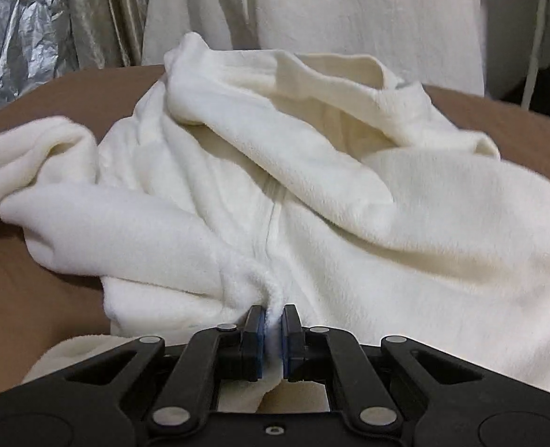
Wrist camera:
Operator: i need the depth for the spot at pixel column 110, row 58
I need it in cm. Roughly is fine. Answer in JSON.
Robot: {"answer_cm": 98}
Operator: What is the depth value of the spot at pixel column 432, row 203? I need it in cm. Roughly is fine. Answer in JSON.
Robot: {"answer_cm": 20}
Operator: Along the viewing direction, how far away is the spot at pixel column 325, row 210? I need it in cm. Roughly is fine. Answer in JSON.
Robot: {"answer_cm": 21}
Operator: Straight-line distance, the spot at pixel column 110, row 58 to the spot at pixel column 234, row 360? I need it in cm. Roughly is fine. Answer in JSON.
Robot: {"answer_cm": 120}
Operator: Which is the far one, the spot at pixel column 159, row 361 or the spot at pixel column 12, row 51? Answer in JSON.
Robot: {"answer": "spot at pixel column 12, row 51"}
Operator: distance camera the spot at pixel column 511, row 214
I need it in cm. Roughly is fine. Answer in JSON.
Robot: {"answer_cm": 17}
Operator: I'd like the distance from the camera to the spot at pixel column 234, row 360. I need it in cm. Roughly is fine. Answer in JSON.
Robot: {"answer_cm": 9}
